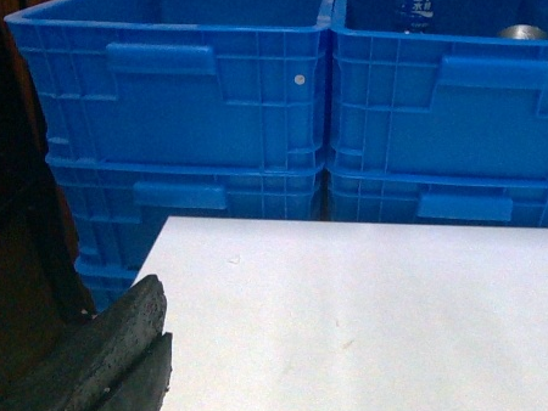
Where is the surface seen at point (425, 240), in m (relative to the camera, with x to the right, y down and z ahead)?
(0.163, 0.038, 0.521)

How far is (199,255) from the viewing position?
517mm

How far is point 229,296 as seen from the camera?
468 millimetres

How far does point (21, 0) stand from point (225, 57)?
22.21 inches

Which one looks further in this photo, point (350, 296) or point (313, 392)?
point (350, 296)

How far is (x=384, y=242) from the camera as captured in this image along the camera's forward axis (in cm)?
52.0

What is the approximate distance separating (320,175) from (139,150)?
20.0cm

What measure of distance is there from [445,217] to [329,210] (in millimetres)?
135

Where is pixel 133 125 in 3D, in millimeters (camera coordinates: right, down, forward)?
(-146, -85, 534)

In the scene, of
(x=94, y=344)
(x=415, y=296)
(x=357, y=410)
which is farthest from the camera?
(x=415, y=296)

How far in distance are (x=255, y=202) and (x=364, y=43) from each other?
0.22 metres

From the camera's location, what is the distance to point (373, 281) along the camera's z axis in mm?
474

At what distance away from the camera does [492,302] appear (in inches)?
17.48

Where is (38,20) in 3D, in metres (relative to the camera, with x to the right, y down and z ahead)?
(-0.227, -0.181, 0.497)

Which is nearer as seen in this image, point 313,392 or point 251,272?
point 313,392

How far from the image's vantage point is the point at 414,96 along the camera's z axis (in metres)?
0.48

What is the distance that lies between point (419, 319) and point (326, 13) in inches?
12.82

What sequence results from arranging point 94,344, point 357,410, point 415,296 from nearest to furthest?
point 94,344
point 357,410
point 415,296

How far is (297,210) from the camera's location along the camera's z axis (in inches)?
22.49

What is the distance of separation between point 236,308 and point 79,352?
381mm

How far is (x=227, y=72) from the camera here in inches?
19.15

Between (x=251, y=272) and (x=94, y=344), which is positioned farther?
(x=251, y=272)

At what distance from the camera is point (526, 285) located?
459mm
